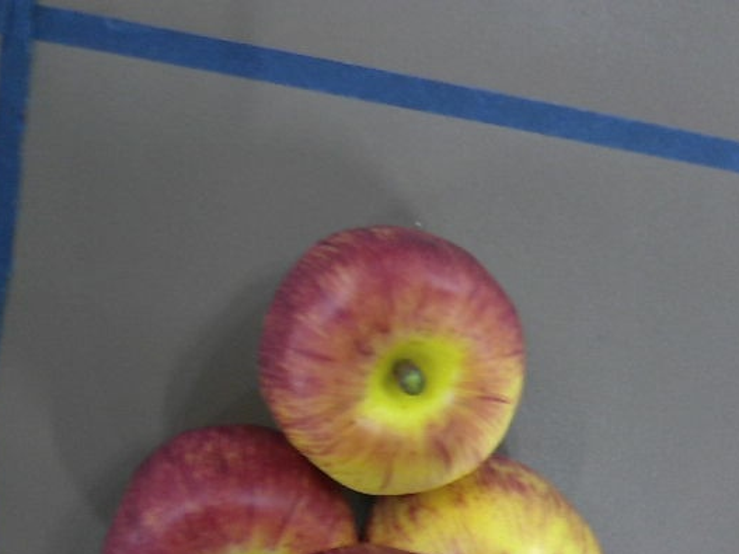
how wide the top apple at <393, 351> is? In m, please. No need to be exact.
Around 0.07 m
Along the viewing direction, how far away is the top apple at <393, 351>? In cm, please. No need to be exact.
Around 15 cm
